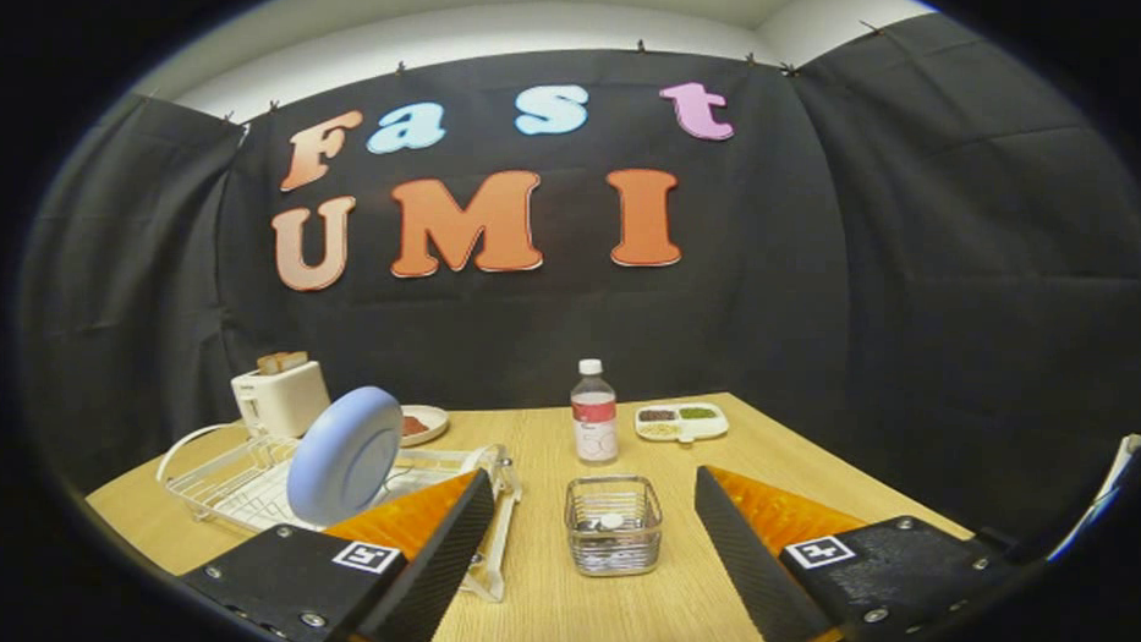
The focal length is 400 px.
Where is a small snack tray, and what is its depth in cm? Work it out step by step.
Location: (694, 421)
Endpoints: (635, 423), (727, 423)
Apparent size = 727 - 635 = 92 px
Physical size: about 15.4 cm
Distance = focal length * physical size / apparent size = 400 * 15.4 / 92 = 67.0 cm
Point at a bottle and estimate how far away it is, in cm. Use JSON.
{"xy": [590, 396], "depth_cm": 51.0}
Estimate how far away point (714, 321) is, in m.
0.847
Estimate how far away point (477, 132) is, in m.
0.796
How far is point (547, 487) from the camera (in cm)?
47.1
